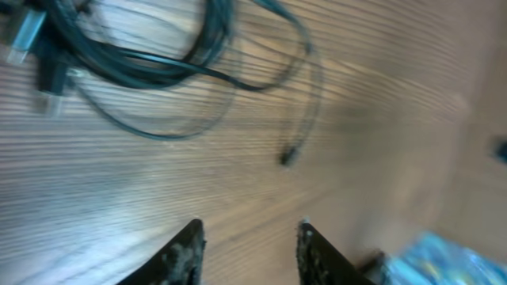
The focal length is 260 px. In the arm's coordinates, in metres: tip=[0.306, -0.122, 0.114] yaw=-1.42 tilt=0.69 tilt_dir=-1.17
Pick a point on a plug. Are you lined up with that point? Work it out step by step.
Plug: pixel (28, 16)
Spot straight below the gripper: (145, 149)
Gap right in the picture ~ -0.051 m
Gap up in the picture ~ 0.083 m
Picture right, in the arm's axes = (cos(yaw), sin(yaw)) = (cos(-1.42), sin(-1.42)) = (0.150, -0.989)
Picture up, in the arm's axes = (-sin(yaw), cos(yaw)) = (0.989, 0.150)
Move = gap right * picture right + gap up * picture up = -0.051 * (0.150, -0.989) + 0.083 * (0.989, 0.150) = (0.074, 0.063) m
Target = tip + move = (0.306, -0.122) + (0.074, 0.063) = (0.380, -0.059) m
Distance to move = sqrt(0.074**2 + 0.063**2) = 0.097 m
Lined up (within 0.02 m)? 0.097 >= 0.02, so no
